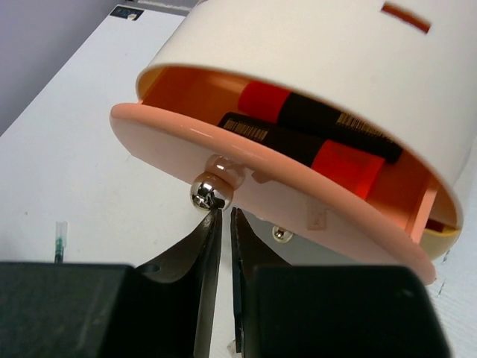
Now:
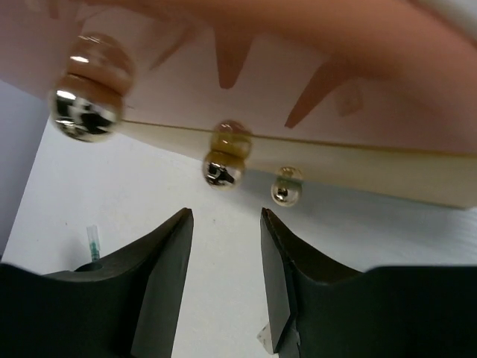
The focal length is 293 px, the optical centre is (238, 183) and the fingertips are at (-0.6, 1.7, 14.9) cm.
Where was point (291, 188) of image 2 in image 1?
[287, 231]
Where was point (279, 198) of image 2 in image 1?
[277, 236]
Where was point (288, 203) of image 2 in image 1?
[283, 240]
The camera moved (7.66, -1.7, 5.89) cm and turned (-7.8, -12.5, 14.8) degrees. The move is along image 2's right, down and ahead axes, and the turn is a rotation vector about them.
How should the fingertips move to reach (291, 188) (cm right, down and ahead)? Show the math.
Match in image 1: (287, 231)
Lens distortion: small
With the camera's turn undone = (287, 231) rotated by (7.8, 12.5, -14.8) degrees = (361, 169)
Disparity in x = 361 - 291 = 70 px
Pixels from centre = 361 - 238 = 123 px
Depth = (focal length * move right - pixels from centre * move ahead) / disparity = (293 * 7.66 - 123 * 5.89) / 70 = (2244.38 - 724.47) / 70 = 1519.91 / 70 = 21.7 cm
Right of the camera = (x - centre x) * depth / focal length = (291 - 238) * 21.7 / 293 = 3.9 cm
Down from the camera = (y - centre y) * depth / focal length = (188 - 183) * 21.7 / 293 = 0.4 cm
Offset = (right, down, depth) - fingertips = (3.9, 0.4, 21.7) - (-0.6, 1.7, 14.9) = (4.5, -1.3, 6.8) cm
Between the fingers? no
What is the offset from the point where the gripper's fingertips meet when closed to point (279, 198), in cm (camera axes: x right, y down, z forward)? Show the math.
Match in image 1: (277, 236)
Lens distortion: small
With the camera's turn undone = (277, 236) rotated by (7.8, 12.5, -14.8) degrees = (351, 177)
Disparity in x = 351 - 279 = 72 px
Pixels from centre = 351 - 238 = 113 px
Depth = (focal length * move right - pixels from centre * move ahead) / disparity = (293 * 7.66 - 113 * 5.89) / 72 = (2244.38 - 665.57) / 72 = 1578.81 / 72 = 21.9 cm
Right of the camera = (x - centre x) * depth / focal length = (279 - 238) * 21.9 / 293 = 3.1 cm
Down from the camera = (y - centre y) * depth / focal length = (198 - 183) * 21.9 / 293 = 1.1 cm
Offset = (right, down, depth) - fingertips = (3.1, 1.1, 21.9) - (-0.6, 1.7, 14.9) = (3.7, -0.6, 7.0) cm
Between the fingers? no
